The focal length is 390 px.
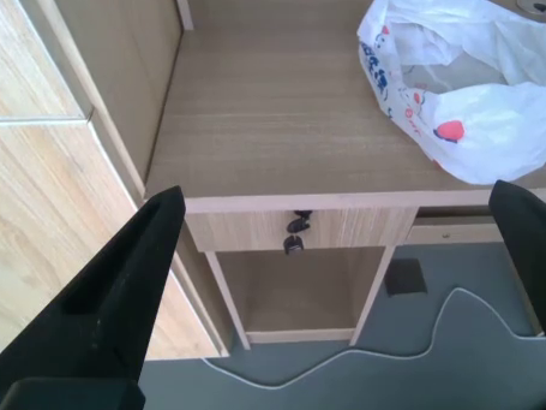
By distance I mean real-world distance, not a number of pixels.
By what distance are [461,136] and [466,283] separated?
89.4 centimetres

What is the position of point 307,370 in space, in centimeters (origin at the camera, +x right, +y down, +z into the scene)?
(9.3, 41.9, 98.4)

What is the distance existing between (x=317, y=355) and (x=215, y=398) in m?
0.271

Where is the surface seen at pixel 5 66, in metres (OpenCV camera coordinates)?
(-0.198, -0.103, 0.311)

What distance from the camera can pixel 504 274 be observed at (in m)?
1.134

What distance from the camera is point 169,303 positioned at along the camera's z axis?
2.204ft

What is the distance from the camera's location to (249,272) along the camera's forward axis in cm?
97.5

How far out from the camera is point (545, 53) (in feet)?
1.568

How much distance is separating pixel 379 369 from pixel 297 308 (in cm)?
27.7

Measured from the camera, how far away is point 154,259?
10.9 centimetres

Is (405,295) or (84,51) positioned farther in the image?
(405,295)

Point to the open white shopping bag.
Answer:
(473,79)

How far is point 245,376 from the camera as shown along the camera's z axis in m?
0.979

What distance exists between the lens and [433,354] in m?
1.002

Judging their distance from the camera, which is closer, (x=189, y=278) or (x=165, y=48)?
(x=165, y=48)

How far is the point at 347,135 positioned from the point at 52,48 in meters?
0.314

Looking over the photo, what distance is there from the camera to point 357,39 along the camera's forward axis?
1.980ft

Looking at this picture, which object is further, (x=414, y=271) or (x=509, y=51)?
(x=414, y=271)
